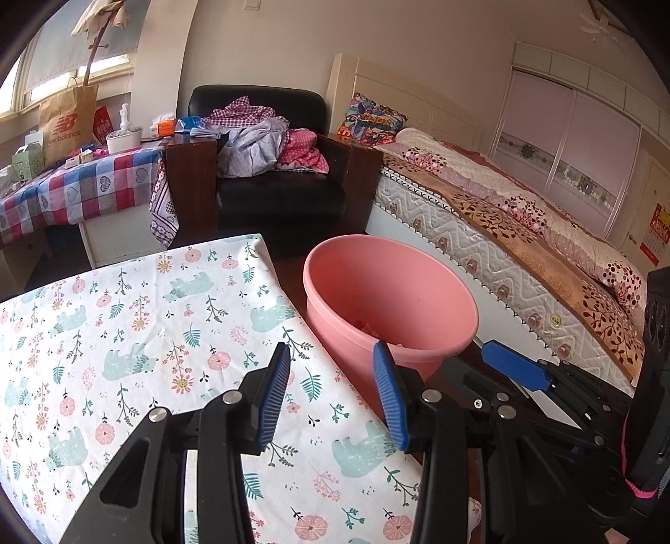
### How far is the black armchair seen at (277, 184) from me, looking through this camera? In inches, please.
37.6 inches

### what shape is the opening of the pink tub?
it's round.

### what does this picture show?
a lived-in bedroom with a bed, an armchair, a tub and a couple of covered tables, seen past black gripper fingers.

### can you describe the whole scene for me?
it's a bedroom seen from a gripper camera, with black jaws that have blue pads poking in at the bottom. a surface with a printed cover is in front, and behind it are a tub, a dark armchair piled with clothes and a bed with a patterned spread. there's also a cluttered table on the left and a wardrobe with sliding doors at the back right.

